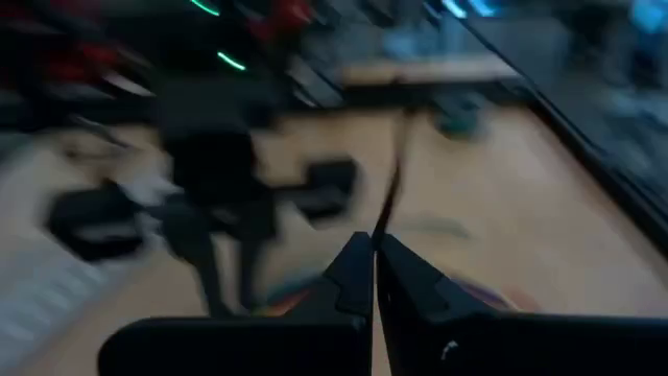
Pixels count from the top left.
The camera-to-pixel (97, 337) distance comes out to 25.6 centimetres.
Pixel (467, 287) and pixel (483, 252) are 4.2 centimetres apart.
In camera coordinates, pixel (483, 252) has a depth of 29.6 centimetres.
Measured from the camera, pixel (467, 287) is 27.0 centimetres away.
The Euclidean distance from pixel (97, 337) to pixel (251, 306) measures 14.3 centimetres.
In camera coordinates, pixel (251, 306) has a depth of 21.0 centimetres.
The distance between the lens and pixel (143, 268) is 30.4 centimetres.
